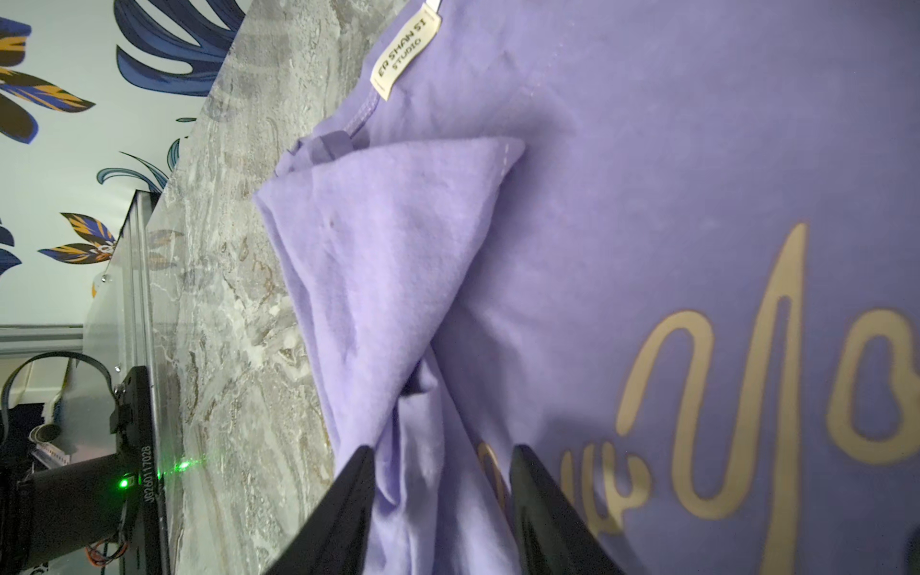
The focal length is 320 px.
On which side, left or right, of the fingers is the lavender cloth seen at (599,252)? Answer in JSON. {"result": "right"}
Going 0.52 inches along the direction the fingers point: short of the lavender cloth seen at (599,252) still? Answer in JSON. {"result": true}
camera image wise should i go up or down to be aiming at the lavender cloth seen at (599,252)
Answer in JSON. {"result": "up"}
